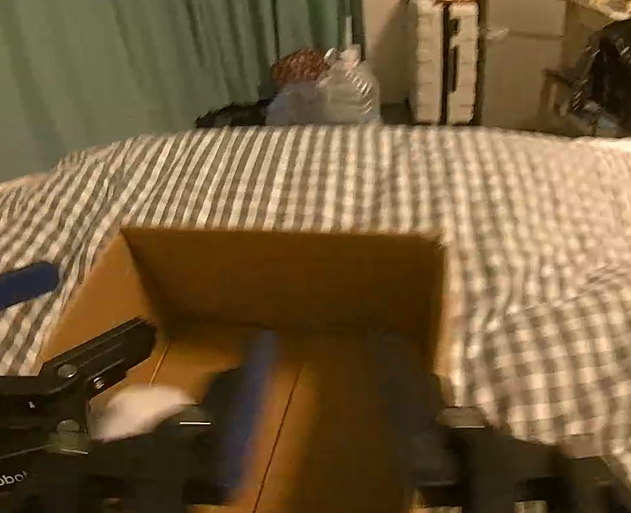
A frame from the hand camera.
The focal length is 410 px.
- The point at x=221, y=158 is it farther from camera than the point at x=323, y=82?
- No.
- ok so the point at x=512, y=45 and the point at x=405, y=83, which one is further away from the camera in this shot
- The point at x=405, y=83.
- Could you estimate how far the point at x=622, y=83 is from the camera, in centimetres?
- Approximately 87 centimeters.
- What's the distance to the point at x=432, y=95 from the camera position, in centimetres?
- Approximately 165 centimeters.
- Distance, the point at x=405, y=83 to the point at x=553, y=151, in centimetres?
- Approximately 179 centimeters.
